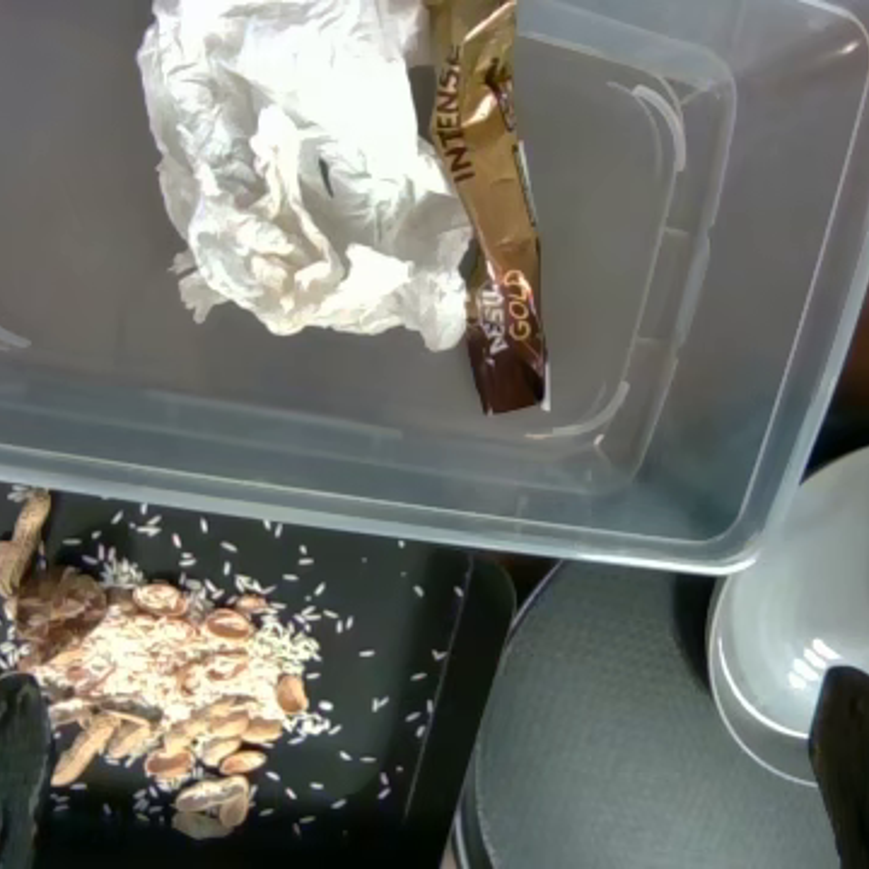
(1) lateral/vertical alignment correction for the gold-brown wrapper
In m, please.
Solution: 0.021 right, 0.034 up
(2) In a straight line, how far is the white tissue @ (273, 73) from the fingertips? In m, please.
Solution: 0.234
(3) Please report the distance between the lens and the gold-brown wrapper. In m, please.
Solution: 0.282
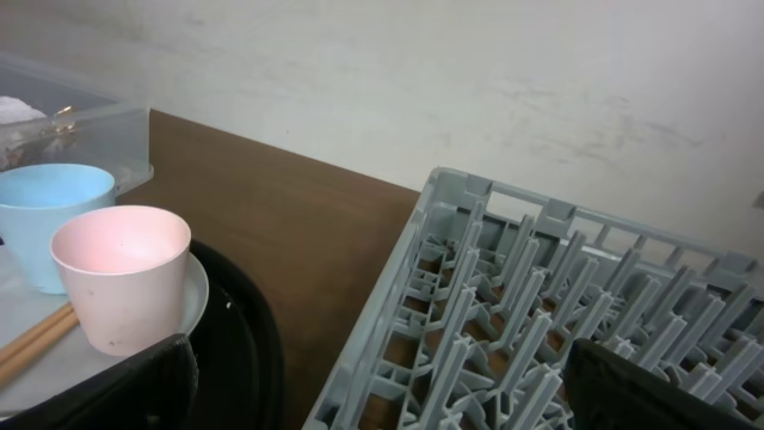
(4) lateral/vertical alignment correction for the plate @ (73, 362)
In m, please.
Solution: 0.206 left, 0.127 down
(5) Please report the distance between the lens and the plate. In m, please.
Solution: 0.257
